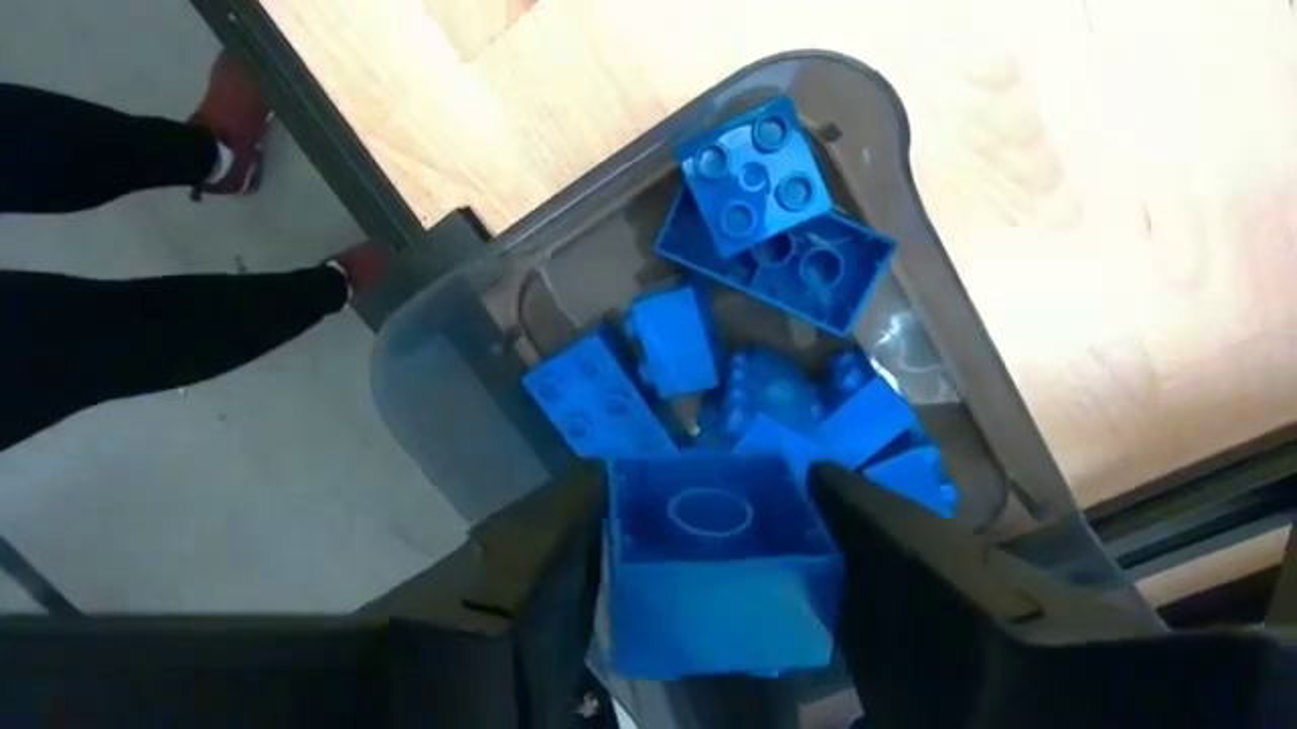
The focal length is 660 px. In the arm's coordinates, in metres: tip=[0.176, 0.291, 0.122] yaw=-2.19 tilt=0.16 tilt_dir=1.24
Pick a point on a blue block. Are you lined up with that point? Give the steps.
Blue block: pixel (710, 557)
Spot straight below the gripper: (715, 479)
Gap right in the picture ≈ 0.001 m
Gap up in the picture ≈ 0.003 m
Picture right, in the arm's axes = (cos(yaw), sin(yaw)) = (cos(-2.19), sin(-2.19)) = (-0.580, -0.814)
Picture up, in the arm's axes = (-sin(yaw), cos(yaw)) = (0.814, -0.580)
Move = gap right * picture right + gap up * picture up = 0.001 * (-0.580, -0.814) + 0.003 * (0.814, -0.580) = (0.002, -0.003) m
Target = tip + move = (0.176, 0.291) + (0.002, -0.003) = (0.178, 0.288) m
Distance to move = sqrt(0.002^2 + (-0.003)^2) = 0.004 m
Lined up (within 0.02 m)? 0.004 < 0.02, so yes
